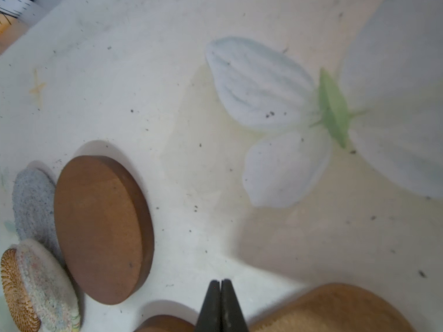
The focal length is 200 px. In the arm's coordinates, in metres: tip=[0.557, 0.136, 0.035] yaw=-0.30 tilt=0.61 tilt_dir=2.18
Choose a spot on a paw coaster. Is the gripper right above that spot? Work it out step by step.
Paw coaster: at (336, 314)
Where the gripper would land: (232, 272)
Gap right in the picture ≈ 0.050 m
Gap up in the picture ≈ -0.003 m
Picture right, in the arm's axes = (cos(yaw), sin(yaw)) = (cos(-0.30), sin(-0.30)) = (0.955, -0.296)
Picture up, in the arm's axes = (-sin(yaw), cos(yaw)) = (0.296, 0.955)
Move = gap right × picture right + gap up × picture up = 0.050 × (0.955, -0.296) + (-0.003) × (0.296, 0.955) = (0.047, -0.018) m
Goal = tip + move = (0.557, 0.136) + (0.047, -0.018) = (0.604, 0.118) m
Length of the move = √(0.047² + (-0.018)²) = 0.050 m
Lined up (within 0.02 m)? 0.050 ≥ 0.02, so no
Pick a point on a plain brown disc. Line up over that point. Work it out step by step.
Plain brown disc: at (102, 229)
Where the gripper would land: (232, 272)
Gap right in the picture ≈ -0.100 m
Gap up in the picture ≈ 0.010 m
Picture right, in the arm's axes = (cos(yaw), sin(yaw)) = (cos(-0.30), sin(-0.30)) = (0.955, -0.296)
Picture up, in the arm's axes = (-sin(yaw), cos(yaw)) = (0.296, 0.955)
Move = gap right × picture right + gap up × picture up = -0.100 × (0.955, -0.296) + 0.010 × (0.296, 0.955) = (-0.093, 0.039) m
Goal = tip + move = (0.557, 0.136) + (-0.093, 0.039) = (0.464, 0.175) m
Length of the move = √((-0.093)² + 0.039²) = 0.101 m
Already lined up (within 0.02 m)? 0.101 ≥ 0.02, so no
